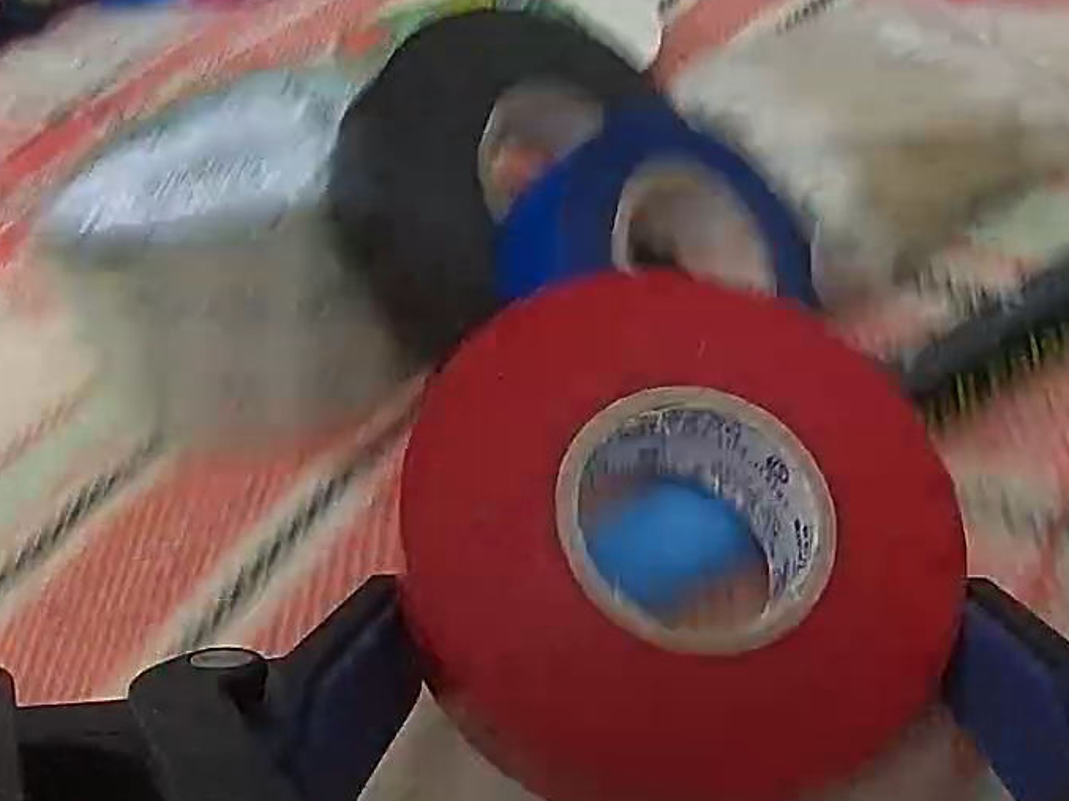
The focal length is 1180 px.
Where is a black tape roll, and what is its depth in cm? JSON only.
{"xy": [422, 147], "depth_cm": 19.3}
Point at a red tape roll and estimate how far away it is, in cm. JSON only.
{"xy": [624, 376], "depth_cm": 13.1}
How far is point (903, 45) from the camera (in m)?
0.248
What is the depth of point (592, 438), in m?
0.128
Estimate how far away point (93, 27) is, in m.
0.456
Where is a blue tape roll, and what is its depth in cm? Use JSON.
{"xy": [641, 155], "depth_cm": 19.8}
